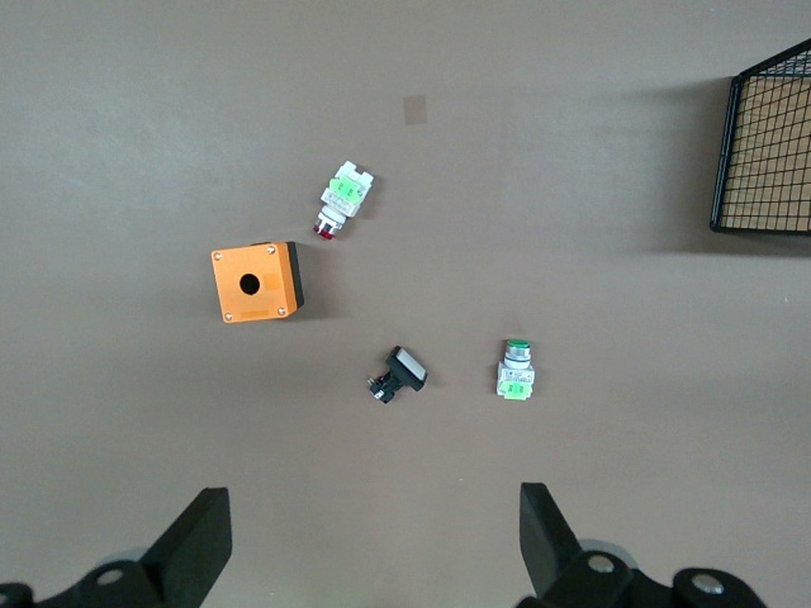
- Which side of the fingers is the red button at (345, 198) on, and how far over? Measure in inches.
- From here, 2.3 inches to the left.
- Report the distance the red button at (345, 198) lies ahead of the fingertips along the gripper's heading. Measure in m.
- That'd be 0.370 meters.
